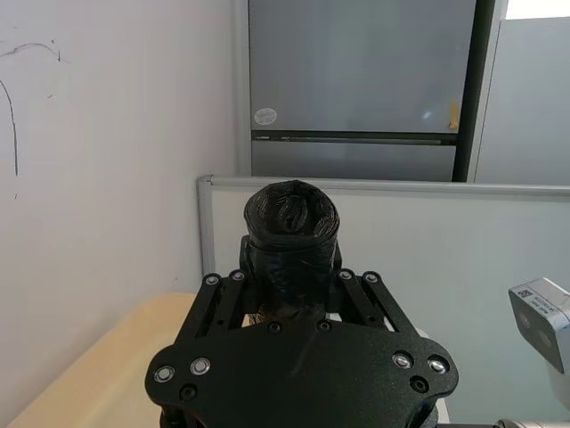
From the viewpoint of this photo, the surface at (183,224) is 768 millimeters away.
Seen from the camera, the surface at (19,53) lies at a depth of 379 millimeters.
The surface at (230,354) appears at a camera distance of 106 millimeters.
Out of the surface at (518,142) and the surface at (407,203), closest to the camera is the surface at (407,203).
Of the surface at (5,153) and the surface at (439,226), the more remote from the camera is the surface at (439,226).
The vector from the surface at (183,224) to the surface at (407,203) has a length of 478 millimeters.
